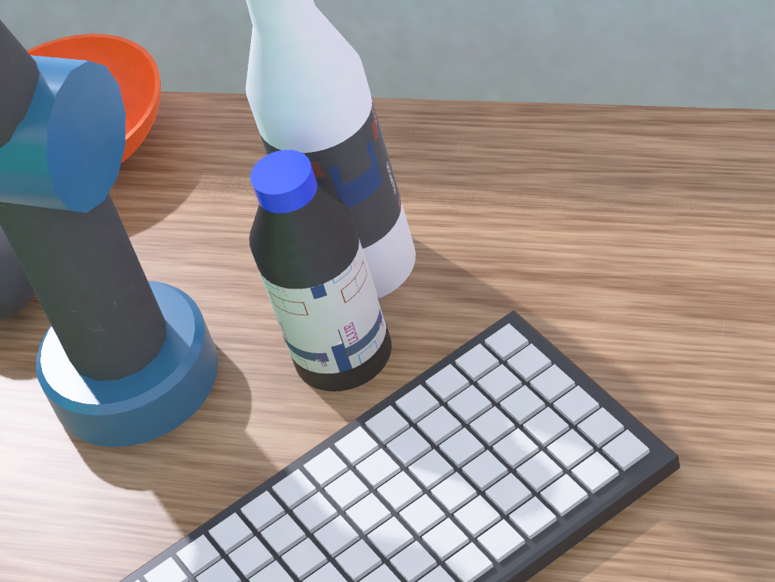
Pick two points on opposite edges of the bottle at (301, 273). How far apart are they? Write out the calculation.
Physical size ~ 5.2 cm
Edge pixels: (265, 286), (363, 253)
Apparent size = sqrt((363 - 265)**2 + (286 - 253)**2) = 103 px
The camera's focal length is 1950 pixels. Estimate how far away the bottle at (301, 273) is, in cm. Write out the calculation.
Distance = focal length * physical size / apparent size = 1950 * 5.2 / 103 = 98.4 cm
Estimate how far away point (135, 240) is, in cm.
112.3
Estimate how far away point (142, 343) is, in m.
0.998
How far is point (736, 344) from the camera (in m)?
0.982
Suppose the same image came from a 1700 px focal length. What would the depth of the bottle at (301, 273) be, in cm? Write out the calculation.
Distance = focal length * physical size / apparent size = 1700 * 5.2 / 103 = 85.8 cm
